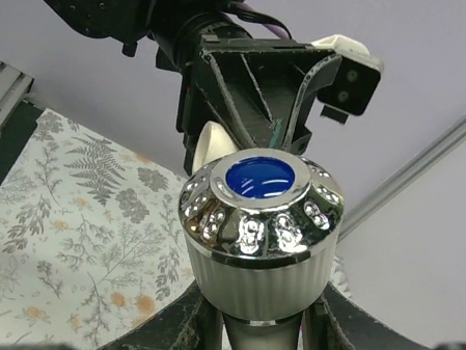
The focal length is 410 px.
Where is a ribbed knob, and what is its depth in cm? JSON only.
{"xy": [262, 210], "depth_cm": 8.4}
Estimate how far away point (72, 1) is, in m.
0.283
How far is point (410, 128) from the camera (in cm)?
83.5
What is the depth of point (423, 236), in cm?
83.2
